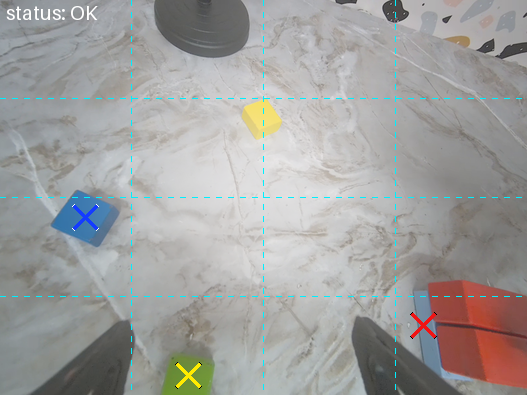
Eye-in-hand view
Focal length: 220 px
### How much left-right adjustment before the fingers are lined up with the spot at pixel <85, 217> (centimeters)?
My estimate is 11.4 centimeters to the left.

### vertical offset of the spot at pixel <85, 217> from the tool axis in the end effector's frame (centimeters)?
You need 1.0 centimeters up.

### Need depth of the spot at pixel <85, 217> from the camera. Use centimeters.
Roughly 16.1 centimeters from the viewpoint.

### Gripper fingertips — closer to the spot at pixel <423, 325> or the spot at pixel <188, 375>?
The spot at pixel <188, 375> is the closer one.

